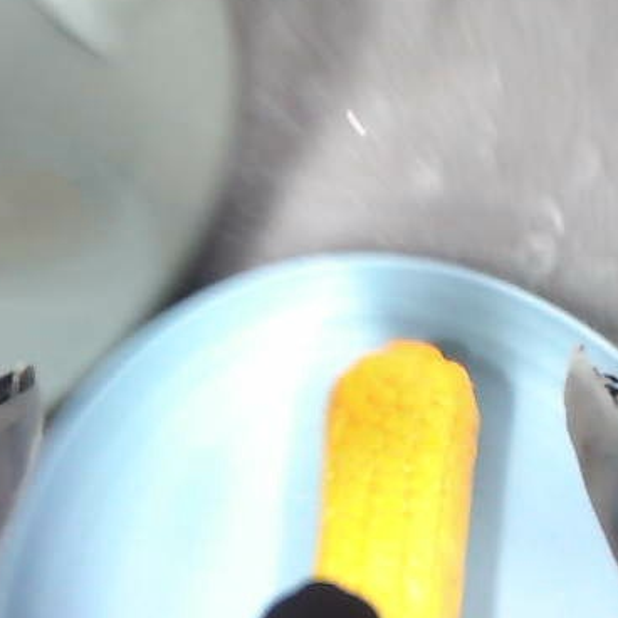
lateral and vertical TCP move to the corn located at (402, 437)	Right: 0.023 metres, down: 0.040 metres.
the corn located at (402, 437) axial distance ahead of gripper	0.040 metres.
Vertical end effector aim correction toward the plate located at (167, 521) (wrist cam)	Down.
